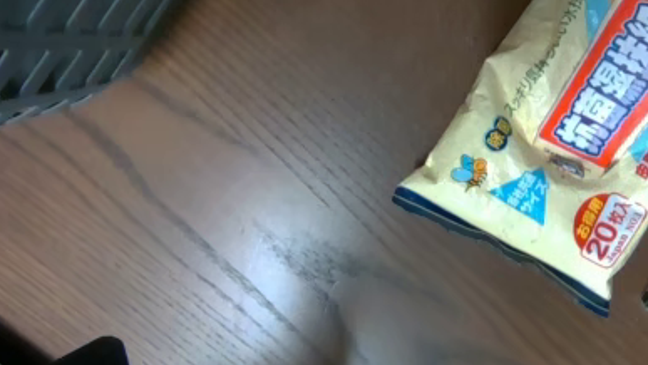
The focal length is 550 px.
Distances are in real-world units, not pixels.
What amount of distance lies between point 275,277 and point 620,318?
0.21 meters

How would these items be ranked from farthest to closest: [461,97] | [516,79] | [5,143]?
[5,143] > [461,97] > [516,79]

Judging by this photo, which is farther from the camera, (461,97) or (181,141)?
(181,141)

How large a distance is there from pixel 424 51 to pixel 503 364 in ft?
0.64

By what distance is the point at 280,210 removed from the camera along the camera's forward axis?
1.095ft

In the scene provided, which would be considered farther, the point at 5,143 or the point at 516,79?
the point at 5,143

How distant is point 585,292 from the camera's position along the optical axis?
284 millimetres

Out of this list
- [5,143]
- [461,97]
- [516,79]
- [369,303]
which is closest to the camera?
[516,79]

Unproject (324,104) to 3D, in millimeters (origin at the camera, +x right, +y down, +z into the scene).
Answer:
(1, -45, 317)

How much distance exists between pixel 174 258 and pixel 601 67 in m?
0.27

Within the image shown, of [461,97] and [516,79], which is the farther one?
[461,97]

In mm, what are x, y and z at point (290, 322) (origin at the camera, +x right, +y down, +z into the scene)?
(-20, 88, 346)

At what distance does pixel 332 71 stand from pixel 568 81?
5.08 inches

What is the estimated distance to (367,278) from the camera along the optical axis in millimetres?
331

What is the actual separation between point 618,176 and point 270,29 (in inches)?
8.11

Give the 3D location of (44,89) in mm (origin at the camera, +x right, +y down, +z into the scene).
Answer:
(-119, -40, 247)

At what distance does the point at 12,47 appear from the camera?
19.9 cm

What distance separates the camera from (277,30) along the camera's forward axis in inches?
12.39

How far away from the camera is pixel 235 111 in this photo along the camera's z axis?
0.33m

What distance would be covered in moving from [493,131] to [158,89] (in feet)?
0.65

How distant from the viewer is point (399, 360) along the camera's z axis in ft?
1.10

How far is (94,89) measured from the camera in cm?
29.7

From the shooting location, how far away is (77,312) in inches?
14.74
